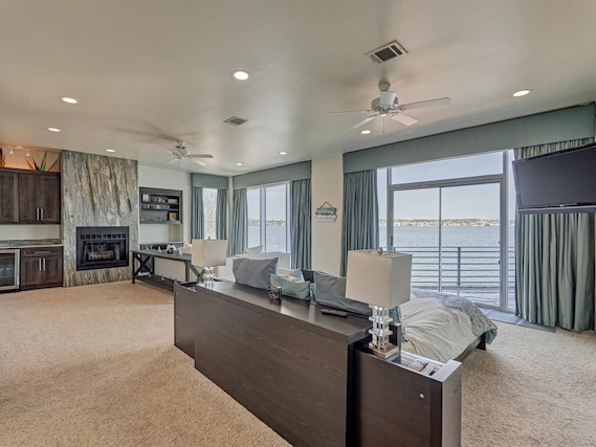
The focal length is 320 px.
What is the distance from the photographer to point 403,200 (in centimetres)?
611

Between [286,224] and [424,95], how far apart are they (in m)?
5.16

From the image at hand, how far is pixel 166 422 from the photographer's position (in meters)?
2.21

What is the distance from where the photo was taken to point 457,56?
2.81 metres

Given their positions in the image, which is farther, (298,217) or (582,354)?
(298,217)

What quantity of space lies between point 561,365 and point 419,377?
8.63ft

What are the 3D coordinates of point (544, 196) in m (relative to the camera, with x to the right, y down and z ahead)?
(2.94, -0.33, 3.93)

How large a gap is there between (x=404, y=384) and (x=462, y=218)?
179 inches

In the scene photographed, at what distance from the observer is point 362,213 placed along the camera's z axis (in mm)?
6331

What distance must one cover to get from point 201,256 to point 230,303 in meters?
0.70

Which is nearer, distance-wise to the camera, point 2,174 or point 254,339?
point 254,339

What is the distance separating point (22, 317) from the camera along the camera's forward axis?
440cm

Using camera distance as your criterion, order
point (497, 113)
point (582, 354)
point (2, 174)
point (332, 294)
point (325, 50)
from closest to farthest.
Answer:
point (332, 294), point (325, 50), point (582, 354), point (497, 113), point (2, 174)

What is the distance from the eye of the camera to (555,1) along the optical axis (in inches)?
84.7

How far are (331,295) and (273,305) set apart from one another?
427 mm

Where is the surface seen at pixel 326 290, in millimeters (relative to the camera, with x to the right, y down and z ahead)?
(197, 475, 2274)

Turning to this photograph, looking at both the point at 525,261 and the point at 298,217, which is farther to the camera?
the point at 298,217

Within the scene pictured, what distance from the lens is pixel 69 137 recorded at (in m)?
5.34

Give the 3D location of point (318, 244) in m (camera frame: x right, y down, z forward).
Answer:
(0.45, 0.46, 7.10)

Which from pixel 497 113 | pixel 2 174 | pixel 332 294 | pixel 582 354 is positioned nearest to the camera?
pixel 332 294

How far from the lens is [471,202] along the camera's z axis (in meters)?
5.35

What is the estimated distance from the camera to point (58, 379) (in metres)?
2.76

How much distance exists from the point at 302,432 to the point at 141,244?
23.3 feet
